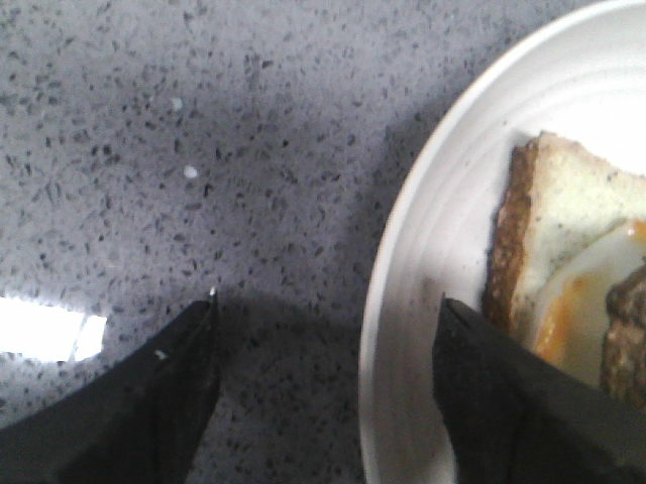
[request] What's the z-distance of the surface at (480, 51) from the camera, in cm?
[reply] 14.8 centimeters
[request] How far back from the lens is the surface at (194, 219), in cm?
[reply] 12.7 centimeters
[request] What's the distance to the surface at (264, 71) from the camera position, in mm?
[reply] 133 millimeters
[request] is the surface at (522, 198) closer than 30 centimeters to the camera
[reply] yes
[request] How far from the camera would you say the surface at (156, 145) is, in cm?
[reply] 12.6 centimeters
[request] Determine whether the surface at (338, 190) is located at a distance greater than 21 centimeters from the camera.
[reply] no
